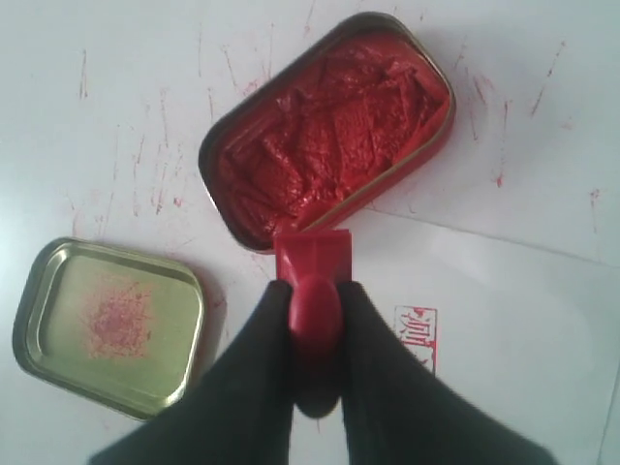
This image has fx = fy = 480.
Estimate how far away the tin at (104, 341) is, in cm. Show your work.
True size ≈ 8.6 cm
Endpoints: (90, 398), (127, 250)
Apparent size = √((127 - 90)² + (398 - 250)²) = 153 px
Depth = focal length · true size / apparent size = 480 · 8.6 / 153 = 27.0 cm
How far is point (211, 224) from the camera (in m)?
0.273
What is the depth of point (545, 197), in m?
0.215
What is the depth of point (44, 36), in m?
0.354
